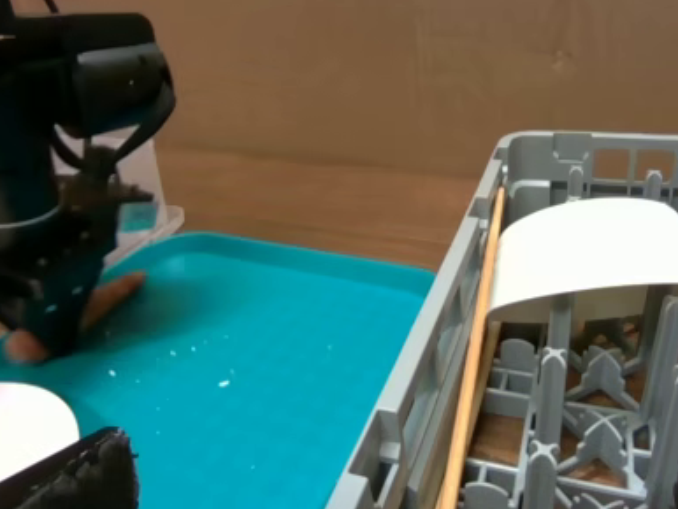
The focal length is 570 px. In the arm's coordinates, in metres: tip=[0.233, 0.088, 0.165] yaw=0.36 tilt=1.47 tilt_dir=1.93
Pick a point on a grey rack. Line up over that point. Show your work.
Grey rack: pixel (383, 494)
Where the gripper would land: below the picture
Error right in the picture ≈ -0.014 m
Error up in the picture ≈ 0.068 m
Picture right, in the arm's axes = (cos(yaw), sin(yaw)) = (cos(0.36), sin(0.36)) = (0.936, 0.352)
Picture up, in the arm's axes = (-sin(yaw), cos(yaw)) = (-0.352, 0.936)
Move = error right · picture right + error up · picture up = -0.014 · (0.936, 0.352) + 0.068 · (-0.352, 0.936) = (-0.037, 0.059) m
Target = tip + move = (0.233, 0.088) + (-0.037, 0.059) = (0.196, 0.147) m
Distance to move = √((-0.037)² + 0.059²) = 0.070 m
Lined up before the move (within 0.02 m)? 0.070 ≥ 0.02, so no
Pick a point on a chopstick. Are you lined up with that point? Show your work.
Chopstick: pixel (462, 429)
Where the gripper would land: below the picture
Error right in the picture ≈ 0.019 m
Error up in the picture ≈ 0.128 m
Picture right, in the arm's axes = (cos(yaw), sin(yaw)) = (cos(0.36), sin(0.36)) = (0.936, 0.352)
Picture up, in the arm's axes = (-sin(yaw), cos(yaw)) = (-0.352, 0.936)
Move = error right · picture right + error up · picture up = 0.019 · (0.936, 0.352) + 0.128 · (-0.352, 0.936) = (-0.027, 0.126) m
Target = tip + move = (0.233, 0.088) + (-0.027, 0.126) = (0.206, 0.214) m
Distance to move = √((-0.027)² + 0.126²) = 0.129 m
Lined up (within 0.02 m)? 0.129 ≥ 0.02, so no
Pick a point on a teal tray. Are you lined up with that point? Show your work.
Teal tray: pixel (236, 367)
Where the gripper would land: below the picture
Error right in the picture ≈ -0.125 m
Error up in the picture ≈ 0.228 m
Picture right, in the arm's axes = (cos(yaw), sin(yaw)) = (cos(0.36), sin(0.36)) = (0.936, 0.352)
Picture up, in the arm's axes = (-sin(yaw), cos(yaw)) = (-0.352, 0.936)
Move = error right · picture right + error up · picture up = -0.125 · (0.936, 0.352) + 0.228 · (-0.352, 0.936) = (-0.197, 0.169) m
Target = tip + move = (0.233, 0.088) + (-0.197, 0.169) = (0.036, 0.257) m
Distance to move = √((-0.197)² + 0.169²) = 0.260 m
Lined up (within 0.02 m)? 0.260 ≥ 0.02, so no
